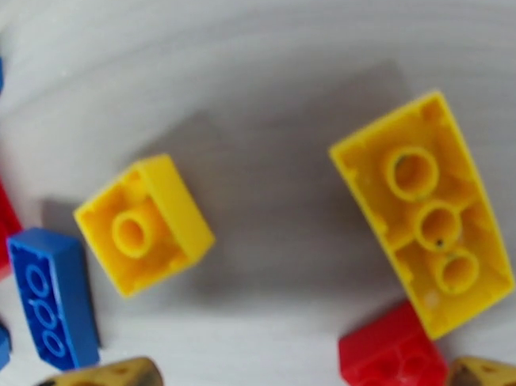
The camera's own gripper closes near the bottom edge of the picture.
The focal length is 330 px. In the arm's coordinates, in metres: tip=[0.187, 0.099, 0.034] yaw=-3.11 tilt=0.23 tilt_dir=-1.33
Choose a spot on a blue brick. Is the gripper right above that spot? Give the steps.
Blue brick: at (47, 258)
Going straight down, the gripper lands at: (318, 334)
Offset right in the picture ≈ -0.104 m
Offset up in the picture ≈ 0.032 m
Picture right, in the arm's axes = (cos(yaw), sin(yaw)) = (cos(-3.11), sin(-3.11)) = (-1.000, -0.032)
Picture up, in the arm's axes = (-sin(yaw), cos(yaw)) = (0.032, -1.000)
Move = offset right × picture right + offset up × picture up = -0.104 × (-1.000, -0.032) + 0.032 × (0.032, -1.000) = (0.105, -0.029) m
Goal = tip + move = (0.187, 0.099) + (0.105, -0.029) = (0.292, 0.070) m
Length of the move = √(0.105² + (-0.029)²) = 0.109 m
Lined up (within 0.02 m)? 0.109 ≥ 0.02, so no
